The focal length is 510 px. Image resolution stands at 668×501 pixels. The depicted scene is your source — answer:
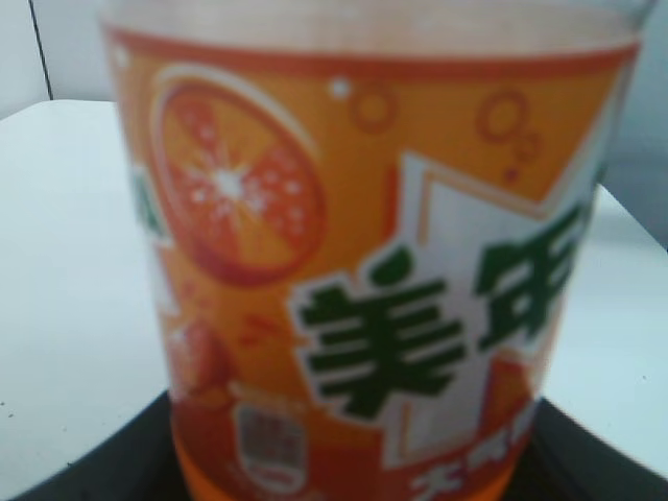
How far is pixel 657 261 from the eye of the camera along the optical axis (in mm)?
315

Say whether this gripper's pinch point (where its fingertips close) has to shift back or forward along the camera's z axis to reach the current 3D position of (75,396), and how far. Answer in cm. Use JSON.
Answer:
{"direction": "forward", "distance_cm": 8.5}

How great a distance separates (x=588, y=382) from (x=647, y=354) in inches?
1.62

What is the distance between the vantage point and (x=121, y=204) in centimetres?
36.0

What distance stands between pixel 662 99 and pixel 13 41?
2.189 ft

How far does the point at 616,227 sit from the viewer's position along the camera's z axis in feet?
1.159

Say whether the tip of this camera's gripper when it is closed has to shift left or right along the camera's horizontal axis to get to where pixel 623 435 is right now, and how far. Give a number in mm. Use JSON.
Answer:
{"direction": "right", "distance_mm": 108}

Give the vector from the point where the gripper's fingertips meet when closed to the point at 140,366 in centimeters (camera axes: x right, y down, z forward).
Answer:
(-8.5, 2.2, 10.1)

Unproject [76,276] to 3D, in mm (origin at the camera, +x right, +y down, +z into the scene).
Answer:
(-139, 23, 280)

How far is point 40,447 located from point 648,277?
0.313 m

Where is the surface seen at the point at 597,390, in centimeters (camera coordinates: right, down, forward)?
(11.1, 6.6, 21.8)

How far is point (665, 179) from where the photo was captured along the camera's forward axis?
54.2cm

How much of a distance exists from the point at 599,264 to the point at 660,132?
0.299m

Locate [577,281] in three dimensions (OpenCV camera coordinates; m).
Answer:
(0.138, 0.027, 0.293)

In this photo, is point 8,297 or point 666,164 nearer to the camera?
point 8,297

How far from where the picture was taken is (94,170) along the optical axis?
1.350 ft

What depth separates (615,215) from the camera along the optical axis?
0.370 metres

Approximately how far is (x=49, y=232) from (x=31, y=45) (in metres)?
0.355

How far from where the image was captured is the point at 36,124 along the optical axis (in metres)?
0.510

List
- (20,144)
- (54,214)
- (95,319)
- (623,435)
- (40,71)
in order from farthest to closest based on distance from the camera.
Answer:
1. (40,71)
2. (20,144)
3. (54,214)
4. (95,319)
5. (623,435)

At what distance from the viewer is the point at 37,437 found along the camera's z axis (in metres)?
0.188

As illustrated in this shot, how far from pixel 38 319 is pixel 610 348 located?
0.270 metres

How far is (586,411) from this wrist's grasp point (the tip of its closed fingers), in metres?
0.137

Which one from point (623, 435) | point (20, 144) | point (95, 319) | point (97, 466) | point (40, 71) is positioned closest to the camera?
point (97, 466)

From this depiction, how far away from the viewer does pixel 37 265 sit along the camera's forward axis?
0.946ft

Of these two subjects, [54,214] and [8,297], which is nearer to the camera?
[8,297]

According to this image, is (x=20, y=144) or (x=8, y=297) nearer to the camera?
(x=8, y=297)
